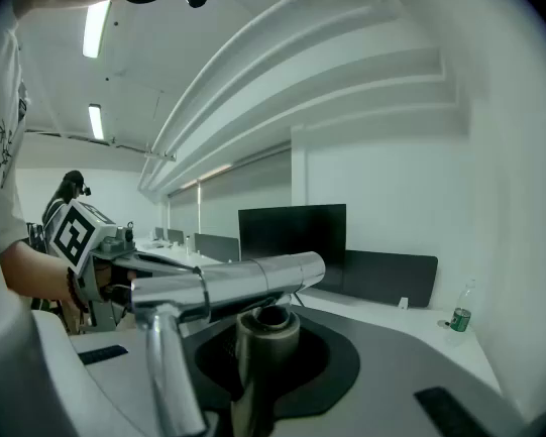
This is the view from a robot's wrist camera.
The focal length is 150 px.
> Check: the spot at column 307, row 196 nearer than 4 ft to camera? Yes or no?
yes
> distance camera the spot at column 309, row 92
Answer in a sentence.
The spot at column 309, row 92 lies at roughly 2.8 ft from the camera.
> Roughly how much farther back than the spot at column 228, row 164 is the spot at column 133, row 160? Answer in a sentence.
The depth of the spot at column 133, row 160 exceeds that of the spot at column 228, row 164 by 3.6 ft.
